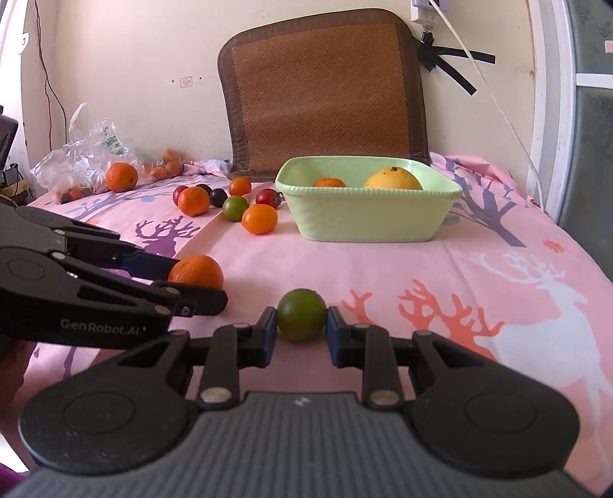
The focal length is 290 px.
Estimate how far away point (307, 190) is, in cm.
21.8
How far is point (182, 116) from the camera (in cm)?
57.0
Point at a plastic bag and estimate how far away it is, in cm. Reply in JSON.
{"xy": [82, 153], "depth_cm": 50.6}
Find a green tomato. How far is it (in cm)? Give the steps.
Pixel: (301, 313)
Endpoints: (301, 288), (301, 342)
Size in pixels = 342 - 288 = 54 px
True size ≈ 2.7 cm
Distance = focal length * true size / size in pixels = 290 * 2.7 / 54 = 14.5 cm
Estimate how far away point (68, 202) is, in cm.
47.2
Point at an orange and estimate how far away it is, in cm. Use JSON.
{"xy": [122, 176], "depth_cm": 47.2}
